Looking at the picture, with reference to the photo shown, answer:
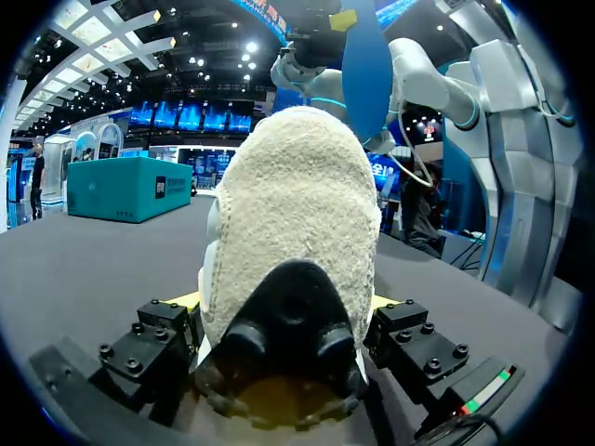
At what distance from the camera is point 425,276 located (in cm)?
22.9

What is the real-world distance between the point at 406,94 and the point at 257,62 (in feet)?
17.593

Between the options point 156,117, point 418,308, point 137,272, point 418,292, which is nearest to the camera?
point 418,308

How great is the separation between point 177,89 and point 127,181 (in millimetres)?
6605

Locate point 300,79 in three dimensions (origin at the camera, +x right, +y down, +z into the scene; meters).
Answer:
(0.019, -0.303, 0.336)

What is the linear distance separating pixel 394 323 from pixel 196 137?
6046 millimetres

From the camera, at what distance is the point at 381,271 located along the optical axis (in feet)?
0.804

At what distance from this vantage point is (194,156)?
4917 millimetres

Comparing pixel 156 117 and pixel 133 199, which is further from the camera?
pixel 156 117

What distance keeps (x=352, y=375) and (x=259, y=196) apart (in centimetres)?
6.4

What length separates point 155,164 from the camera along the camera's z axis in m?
0.360

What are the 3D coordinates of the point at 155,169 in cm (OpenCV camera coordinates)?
(-31.4, -12.3, 36.4)

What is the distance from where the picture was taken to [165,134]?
455.3cm

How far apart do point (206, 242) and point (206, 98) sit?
20.460ft

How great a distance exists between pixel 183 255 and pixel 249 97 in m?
6.053

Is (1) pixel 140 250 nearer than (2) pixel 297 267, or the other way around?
(2) pixel 297 267

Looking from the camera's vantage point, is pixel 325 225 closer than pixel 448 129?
Yes

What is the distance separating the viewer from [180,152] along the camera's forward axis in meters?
4.783

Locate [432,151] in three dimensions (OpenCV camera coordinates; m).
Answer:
(3.209, -1.613, 3.423)

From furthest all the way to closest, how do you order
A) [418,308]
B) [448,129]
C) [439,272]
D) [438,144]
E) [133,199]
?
[438,144] → [448,129] → [133,199] → [439,272] → [418,308]

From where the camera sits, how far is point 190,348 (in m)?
0.064

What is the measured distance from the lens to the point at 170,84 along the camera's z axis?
164.27 inches

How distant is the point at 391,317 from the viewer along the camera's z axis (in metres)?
0.064
